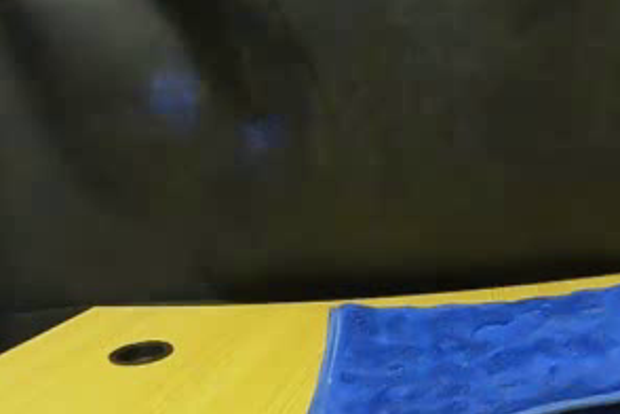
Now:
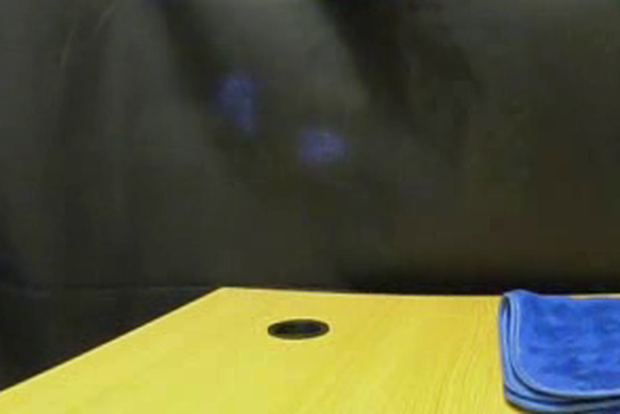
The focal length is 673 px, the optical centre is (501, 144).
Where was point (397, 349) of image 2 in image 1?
[232, 372]
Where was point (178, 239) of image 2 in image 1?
[41, 262]
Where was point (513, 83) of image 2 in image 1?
[352, 58]
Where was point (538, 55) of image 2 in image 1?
[376, 23]
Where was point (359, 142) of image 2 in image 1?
[204, 139]
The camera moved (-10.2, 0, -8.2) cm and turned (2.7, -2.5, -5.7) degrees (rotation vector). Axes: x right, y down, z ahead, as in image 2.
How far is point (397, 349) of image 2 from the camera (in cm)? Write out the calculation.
Same point in image 1: (232, 372)
Lens distortion: too large to triangulate
Depth by eye ≈ 48.1 cm
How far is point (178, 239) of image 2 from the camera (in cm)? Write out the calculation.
Same point in image 1: (41, 262)
Lens distortion: too large to triangulate
Depth by eye ≈ 64.2 cm
